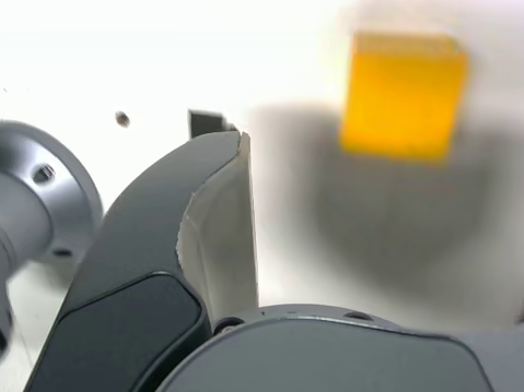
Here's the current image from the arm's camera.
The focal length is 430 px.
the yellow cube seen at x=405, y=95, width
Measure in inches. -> 1.6 in
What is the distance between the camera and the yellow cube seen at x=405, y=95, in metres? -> I'd estimate 0.156 m.
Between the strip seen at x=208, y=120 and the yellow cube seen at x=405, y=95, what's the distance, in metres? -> roughly 0.105 m
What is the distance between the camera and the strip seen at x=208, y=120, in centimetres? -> Close to 22.6 cm.
